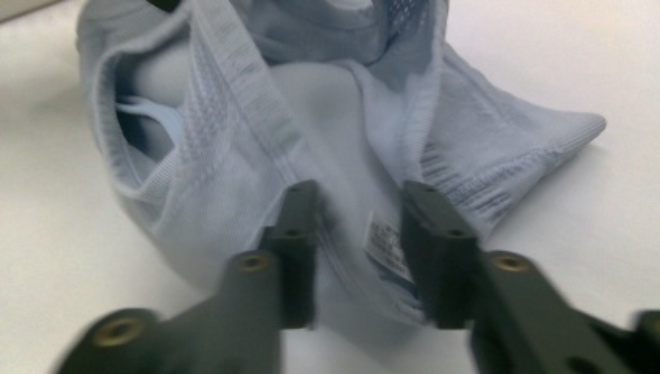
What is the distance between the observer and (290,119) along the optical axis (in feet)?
0.374

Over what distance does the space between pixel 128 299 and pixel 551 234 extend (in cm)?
18.9

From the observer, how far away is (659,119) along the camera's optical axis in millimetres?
192

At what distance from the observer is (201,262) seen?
6.03 inches

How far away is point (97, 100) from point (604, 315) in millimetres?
248

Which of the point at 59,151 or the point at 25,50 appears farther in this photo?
the point at 25,50

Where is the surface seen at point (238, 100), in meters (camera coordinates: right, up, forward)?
(-0.032, 0.030, 0.118)

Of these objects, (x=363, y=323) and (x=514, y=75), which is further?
(x=514, y=75)

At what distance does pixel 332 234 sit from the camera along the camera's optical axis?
4.10 inches

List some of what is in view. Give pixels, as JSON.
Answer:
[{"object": "small sewn-in label", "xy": [386, 246]}]

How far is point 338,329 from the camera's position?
0.432 ft

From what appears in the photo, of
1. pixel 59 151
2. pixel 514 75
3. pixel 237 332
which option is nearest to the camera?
pixel 237 332

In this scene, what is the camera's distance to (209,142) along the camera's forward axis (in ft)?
0.400

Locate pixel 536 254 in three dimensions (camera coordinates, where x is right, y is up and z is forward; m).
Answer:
(0.090, -0.030, 0.147)

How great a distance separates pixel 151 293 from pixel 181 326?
104mm

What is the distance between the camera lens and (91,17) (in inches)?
7.41

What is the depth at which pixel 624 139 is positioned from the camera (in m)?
0.184

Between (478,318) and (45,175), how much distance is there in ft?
0.761
